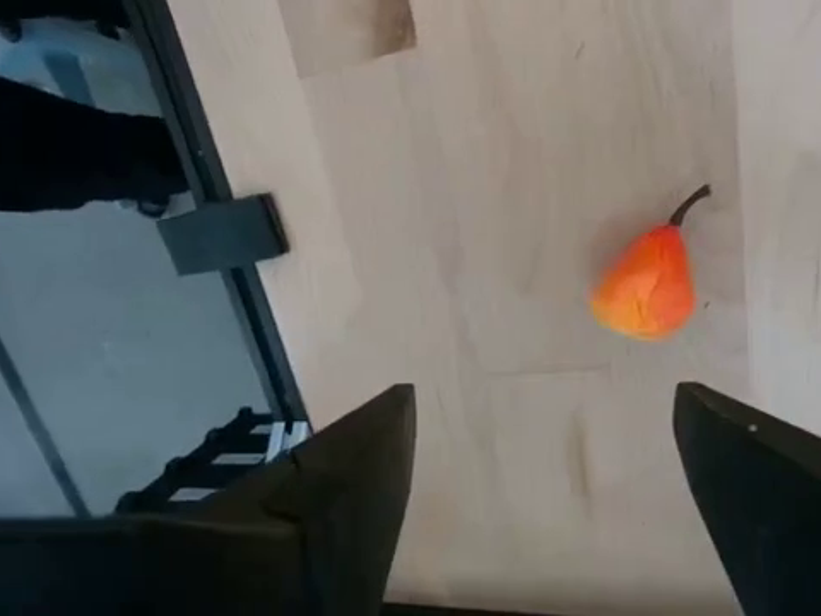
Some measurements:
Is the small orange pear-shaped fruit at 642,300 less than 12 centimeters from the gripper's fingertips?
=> Yes
